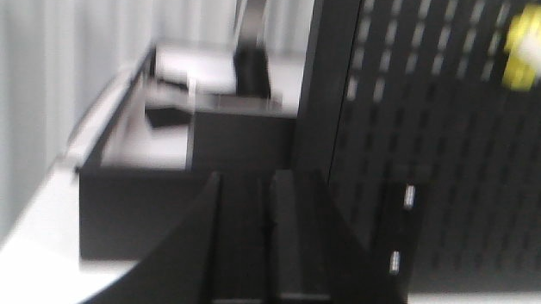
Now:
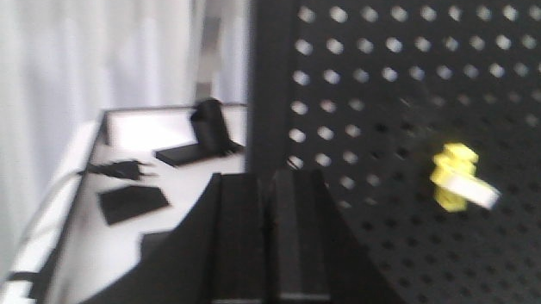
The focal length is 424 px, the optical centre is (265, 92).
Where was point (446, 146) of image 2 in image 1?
[521, 21]
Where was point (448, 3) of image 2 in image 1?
out of view
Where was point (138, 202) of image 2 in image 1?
[181, 114]
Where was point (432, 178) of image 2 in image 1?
[502, 54]
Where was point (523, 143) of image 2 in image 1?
out of view
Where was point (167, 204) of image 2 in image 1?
hidden
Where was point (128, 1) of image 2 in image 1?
out of view
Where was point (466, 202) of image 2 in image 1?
[532, 89]
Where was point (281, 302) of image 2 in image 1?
on the gripper
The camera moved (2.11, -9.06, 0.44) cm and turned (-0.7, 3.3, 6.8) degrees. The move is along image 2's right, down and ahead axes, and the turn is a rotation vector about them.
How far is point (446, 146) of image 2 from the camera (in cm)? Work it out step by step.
Match in image 1: (521, 21)
Lens distortion: small
Corrected for the turn = (521, 21) rotated by (0.7, -3.3, -6.8) degrees = (479, -10)
Shift in y = -10 - 146 = -156 px
Pixels from centre = -10 - 92 = -102 px
Depth = (focal length * move down - pixels from centre * move ahead) / shift = (424 * (-9.06) - (-102) * 0.44) / (-156) = (-3841.44 - (-44.88)) / (-156) = -3796.56 / (-156) = 24.3 cm
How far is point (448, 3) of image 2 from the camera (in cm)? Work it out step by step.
Match in image 1: out of view, so can't triangulate
Depth by eye: about 21.9 cm
